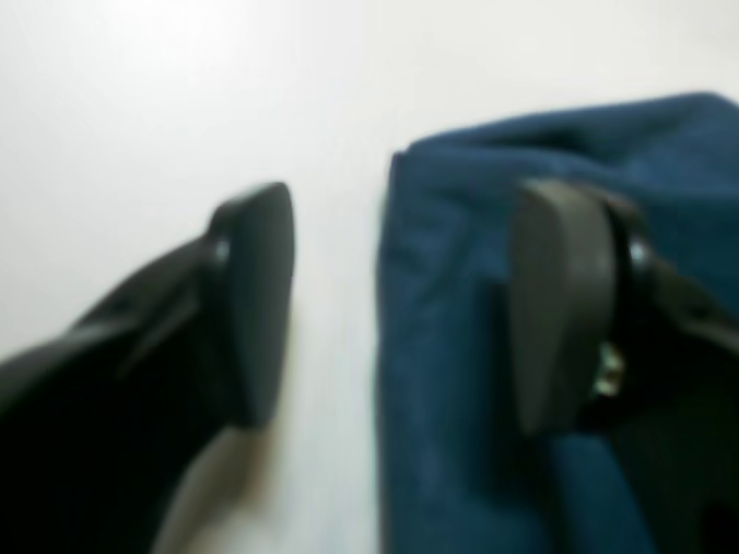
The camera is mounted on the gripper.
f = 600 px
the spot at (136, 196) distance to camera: 13 centimetres
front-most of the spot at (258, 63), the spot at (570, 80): The spot at (258, 63)
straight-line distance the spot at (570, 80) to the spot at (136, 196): 12 centimetres
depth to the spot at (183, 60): 14 centimetres
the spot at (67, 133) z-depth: 13 centimetres
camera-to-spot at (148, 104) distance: 13 centimetres
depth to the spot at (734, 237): 15 centimetres
